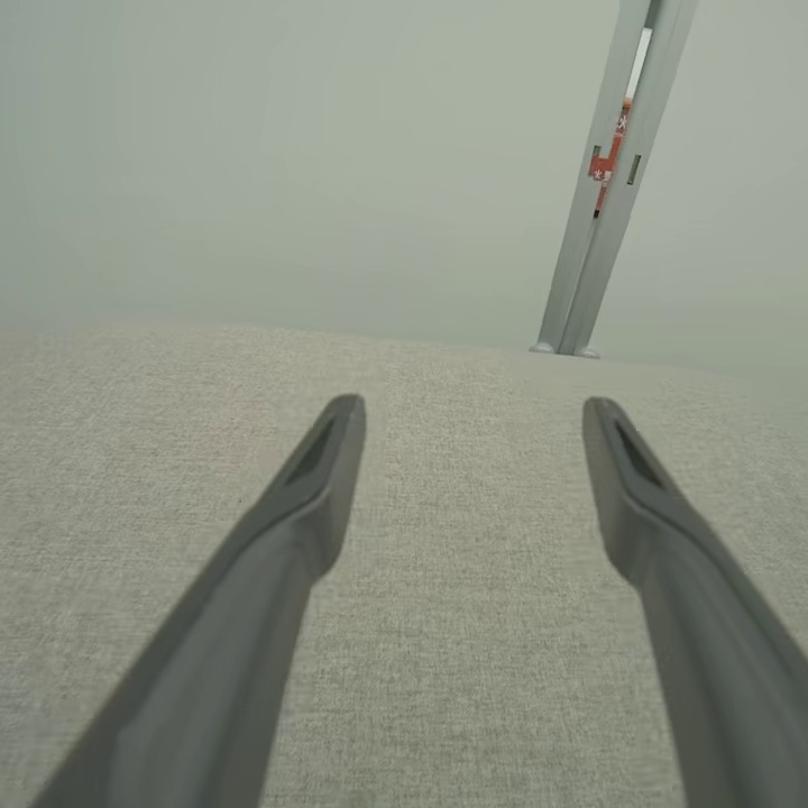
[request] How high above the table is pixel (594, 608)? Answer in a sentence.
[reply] Relative to the table, the height of pixel (594, 608) is 0.0 inches.
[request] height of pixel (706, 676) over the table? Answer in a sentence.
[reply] Pixel (706, 676) is 5.5 inches above the table.
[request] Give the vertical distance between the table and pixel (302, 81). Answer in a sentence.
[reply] Pixel (302, 81) is 5.3 inches above the table.
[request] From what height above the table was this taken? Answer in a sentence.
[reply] The camera is 7.6 inches above the table.
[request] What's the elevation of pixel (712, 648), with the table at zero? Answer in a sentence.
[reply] Relative to the table, the height of pixel (712, 648) is 5.5 inches.
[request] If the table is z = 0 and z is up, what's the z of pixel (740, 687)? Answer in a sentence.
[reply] Pixel (740, 687) is 5.6 inches above the table.
